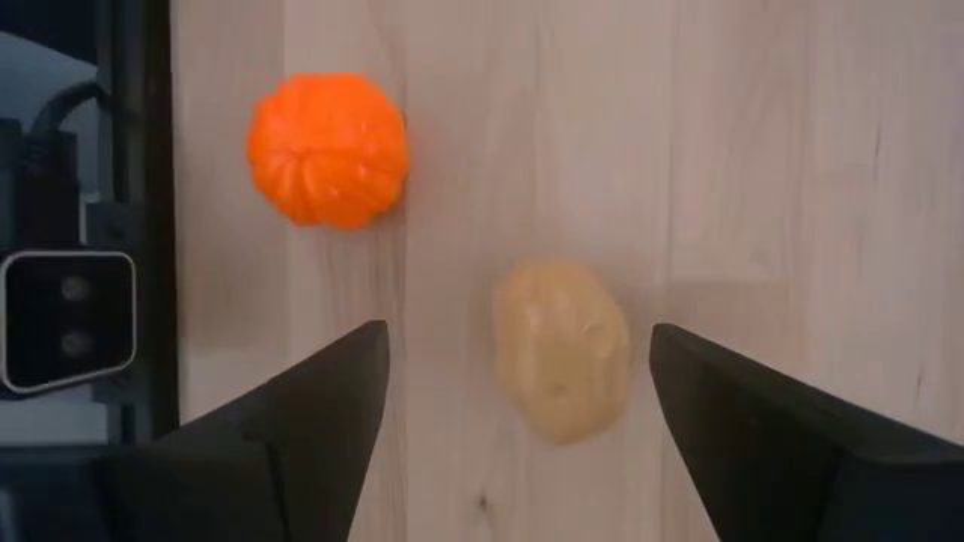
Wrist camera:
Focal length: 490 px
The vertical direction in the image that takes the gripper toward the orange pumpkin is up.
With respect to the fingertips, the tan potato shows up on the right side of the frame.
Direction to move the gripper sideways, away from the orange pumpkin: right.
